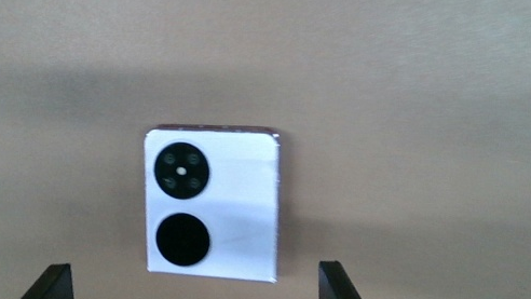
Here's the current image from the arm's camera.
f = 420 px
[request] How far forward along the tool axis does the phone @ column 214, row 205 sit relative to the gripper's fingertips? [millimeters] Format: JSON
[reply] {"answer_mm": 64}
